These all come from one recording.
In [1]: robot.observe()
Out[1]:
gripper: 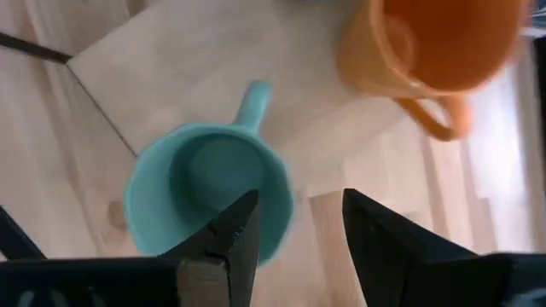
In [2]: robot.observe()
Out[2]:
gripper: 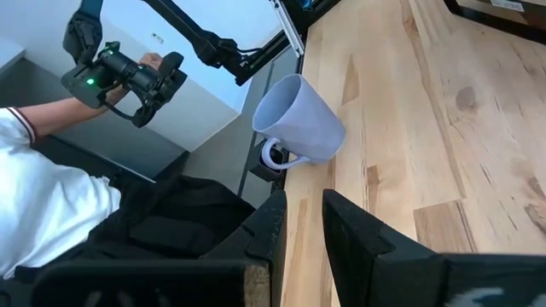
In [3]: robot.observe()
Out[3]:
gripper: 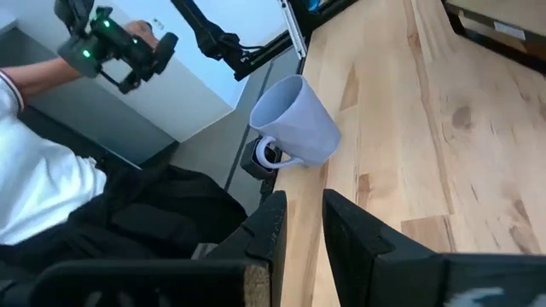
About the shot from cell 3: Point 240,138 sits 2.851 m from the camera.
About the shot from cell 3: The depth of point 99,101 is 3.332 m.
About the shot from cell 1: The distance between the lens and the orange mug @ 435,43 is 0.216 m.
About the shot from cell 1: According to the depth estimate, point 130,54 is 0.224 m from the camera.
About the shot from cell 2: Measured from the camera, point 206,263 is 0.035 m away.
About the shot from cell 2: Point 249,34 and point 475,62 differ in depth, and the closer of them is point 475,62.
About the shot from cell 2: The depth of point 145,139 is 3.607 m.
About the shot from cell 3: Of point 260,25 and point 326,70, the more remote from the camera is point 260,25.
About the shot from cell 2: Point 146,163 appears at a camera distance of 3.809 m.
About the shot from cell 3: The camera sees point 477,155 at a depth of 0.241 m.
